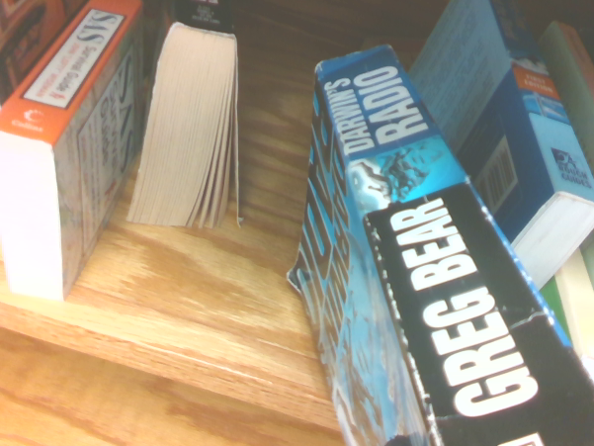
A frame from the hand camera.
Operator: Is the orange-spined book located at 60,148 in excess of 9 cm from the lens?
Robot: yes
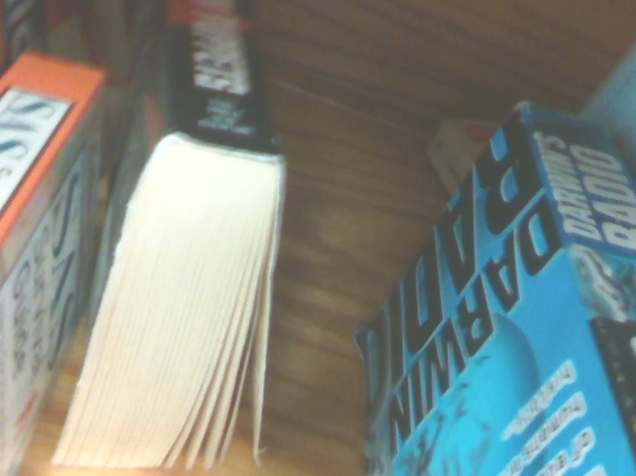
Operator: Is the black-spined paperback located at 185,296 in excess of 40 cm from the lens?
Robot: no
